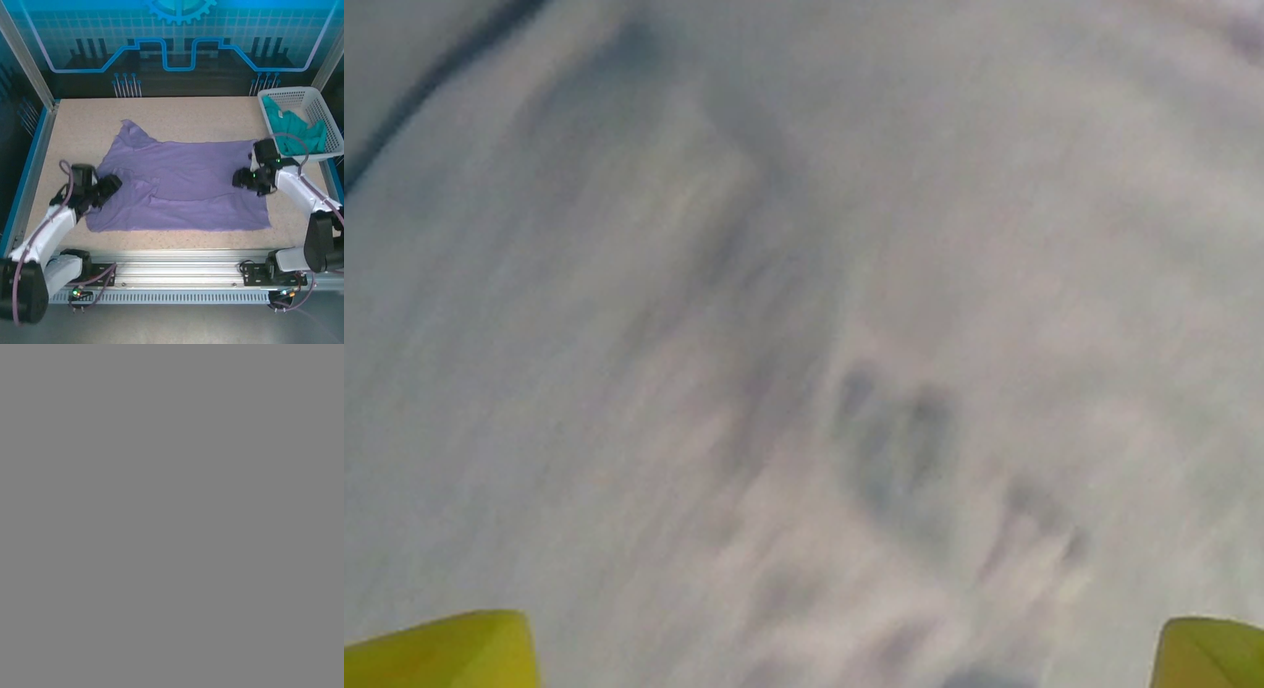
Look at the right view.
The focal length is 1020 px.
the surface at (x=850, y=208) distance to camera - 21 centimeters
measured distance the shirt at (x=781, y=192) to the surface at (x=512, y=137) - 5 centimeters
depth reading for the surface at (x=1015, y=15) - 23 centimeters
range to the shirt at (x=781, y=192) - 20 centimeters
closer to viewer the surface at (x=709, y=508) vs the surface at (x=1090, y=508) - the surface at (x=709, y=508)
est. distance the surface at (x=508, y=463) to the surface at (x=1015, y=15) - 15 centimeters
